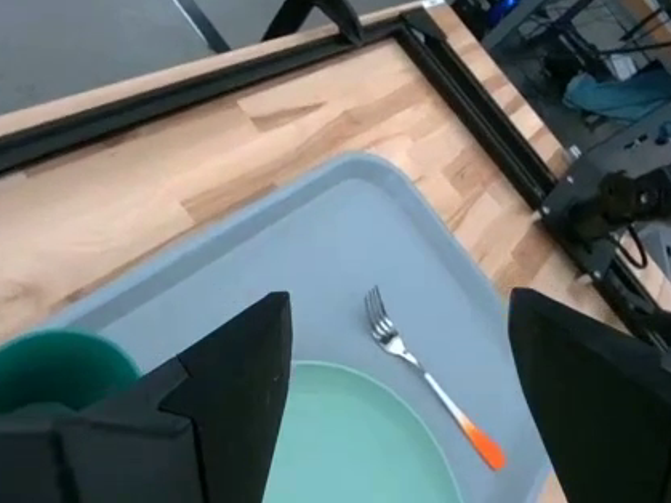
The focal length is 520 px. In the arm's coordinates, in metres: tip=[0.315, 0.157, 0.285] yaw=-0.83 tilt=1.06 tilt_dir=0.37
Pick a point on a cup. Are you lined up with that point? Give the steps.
Cup: at (44, 370)
Going straight down, the gripper lands at: (108, 483)
Offset right in the image ≈ -0.056 m
Offset up in the image ≈ 0.038 m
Image right, in the arm's axes = (cos(yaw), sin(yaw)) = (cos(-0.83), sin(-0.83)) = (0.675, -0.738)
Image up, in the arm's axes = (-sin(yaw), cos(yaw)) = (0.738, 0.675)
Move = offset right × image right + offset up × image up = -0.056 × (0.675, -0.738) + 0.038 × (0.738, 0.675) = (-0.010, 0.067) m
Goal = tip + move = (0.315, 0.157) + (-0.010, 0.067) = (0.305, 0.224) m
Distance to move = √((-0.010)² + 0.067²) = 0.068 m
Lined up (within 0.02 m)? 0.068 ≥ 0.02, so no
